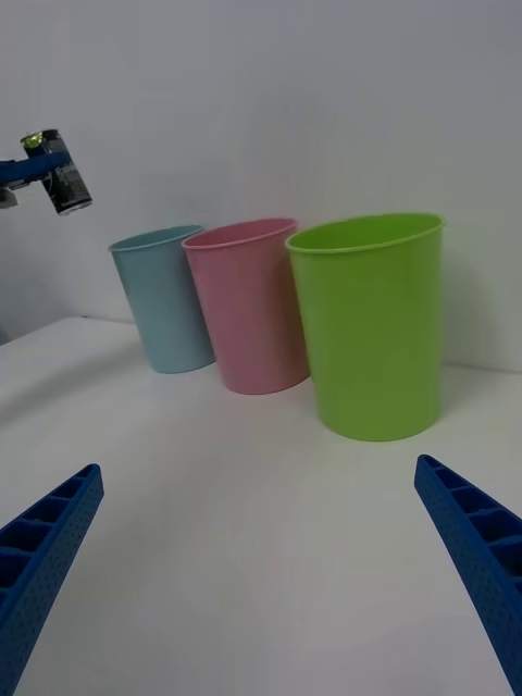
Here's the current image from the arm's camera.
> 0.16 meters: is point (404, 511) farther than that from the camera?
Yes.
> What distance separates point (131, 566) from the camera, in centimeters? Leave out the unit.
39.4
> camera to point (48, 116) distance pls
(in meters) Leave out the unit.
0.802
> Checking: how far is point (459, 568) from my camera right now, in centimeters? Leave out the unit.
12.1
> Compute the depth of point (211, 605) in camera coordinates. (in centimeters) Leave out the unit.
34.5
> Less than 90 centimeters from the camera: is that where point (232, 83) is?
Yes.
